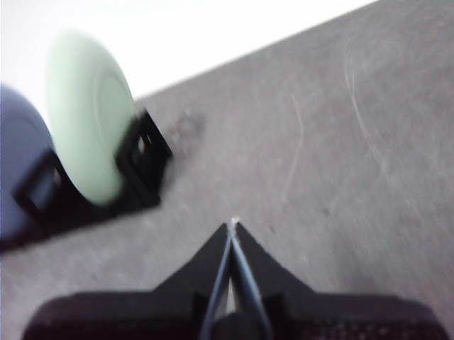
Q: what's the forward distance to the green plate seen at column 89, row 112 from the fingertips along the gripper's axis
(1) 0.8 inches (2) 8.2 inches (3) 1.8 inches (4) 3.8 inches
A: (2)
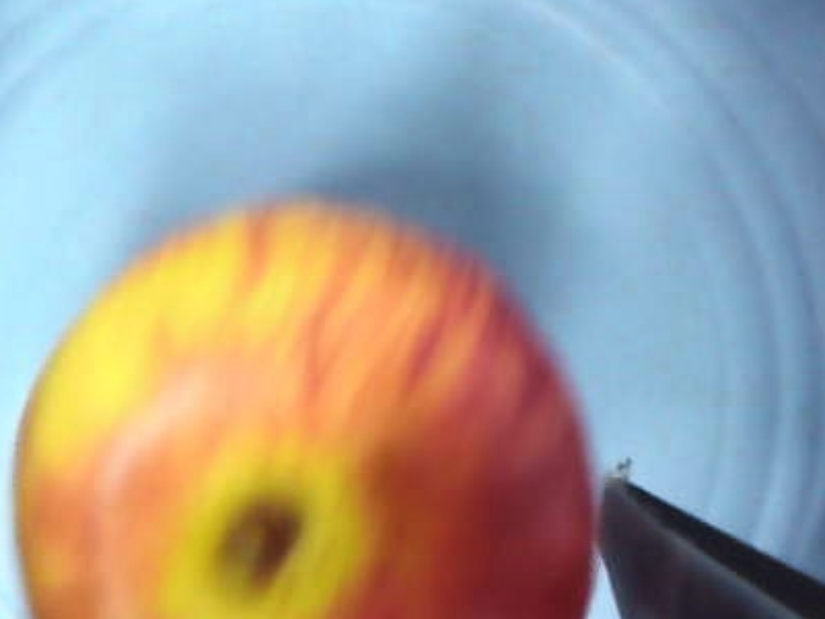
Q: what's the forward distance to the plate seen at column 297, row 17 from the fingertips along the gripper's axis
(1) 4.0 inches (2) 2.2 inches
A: (2)
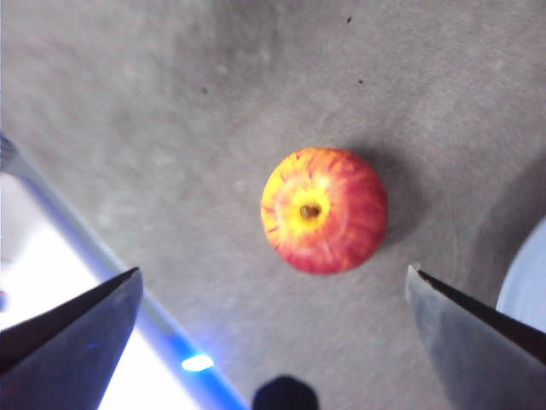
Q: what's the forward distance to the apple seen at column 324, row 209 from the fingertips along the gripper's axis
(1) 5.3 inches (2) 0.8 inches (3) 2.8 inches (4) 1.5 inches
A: (3)
